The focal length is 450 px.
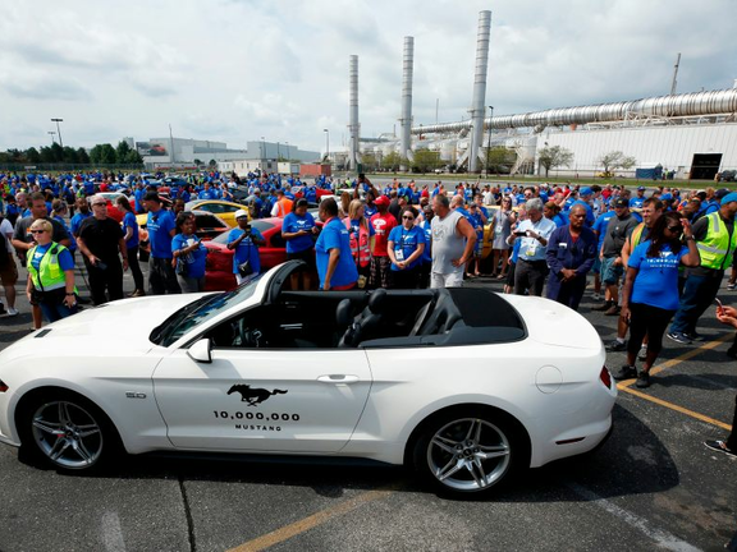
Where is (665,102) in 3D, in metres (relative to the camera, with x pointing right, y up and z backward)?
(42.91, 25.02, -66.06)

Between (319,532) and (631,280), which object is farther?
(631,280)

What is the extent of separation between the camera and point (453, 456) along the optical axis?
2961mm

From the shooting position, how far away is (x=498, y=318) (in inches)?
124

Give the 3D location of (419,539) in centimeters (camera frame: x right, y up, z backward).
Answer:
(29, -153, -263)

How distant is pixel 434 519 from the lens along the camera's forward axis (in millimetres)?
2789

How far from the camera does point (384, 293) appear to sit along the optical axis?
3636 millimetres

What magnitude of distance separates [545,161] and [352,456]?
78.0m

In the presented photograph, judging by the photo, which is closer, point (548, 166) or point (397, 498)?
point (397, 498)

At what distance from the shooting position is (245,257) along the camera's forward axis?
19.6 ft

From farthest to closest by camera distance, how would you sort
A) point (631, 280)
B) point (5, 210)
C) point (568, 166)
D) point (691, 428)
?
1. point (568, 166)
2. point (5, 210)
3. point (631, 280)
4. point (691, 428)

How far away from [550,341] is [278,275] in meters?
2.00

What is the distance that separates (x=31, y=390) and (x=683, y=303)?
22.7ft

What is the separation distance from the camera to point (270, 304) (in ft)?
10.2

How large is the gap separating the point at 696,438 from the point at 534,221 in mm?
3256

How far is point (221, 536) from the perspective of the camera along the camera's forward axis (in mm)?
2650

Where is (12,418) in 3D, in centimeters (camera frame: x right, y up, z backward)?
(-242, -97, -303)

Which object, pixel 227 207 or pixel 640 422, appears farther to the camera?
pixel 227 207

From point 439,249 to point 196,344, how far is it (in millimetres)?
3724

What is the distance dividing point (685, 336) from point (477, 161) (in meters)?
70.8

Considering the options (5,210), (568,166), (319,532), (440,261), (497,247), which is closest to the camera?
(319,532)

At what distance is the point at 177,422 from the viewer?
295cm

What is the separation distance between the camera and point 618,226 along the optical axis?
6.89m
